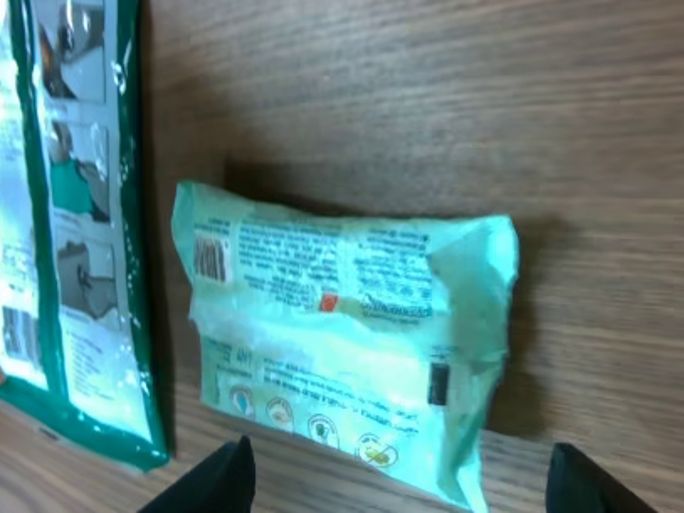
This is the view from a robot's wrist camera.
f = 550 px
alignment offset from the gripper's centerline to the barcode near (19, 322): Left by 20.3 cm, down by 7.3 cm.
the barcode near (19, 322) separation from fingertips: 27.8 cm.
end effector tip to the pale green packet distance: 5.9 cm.
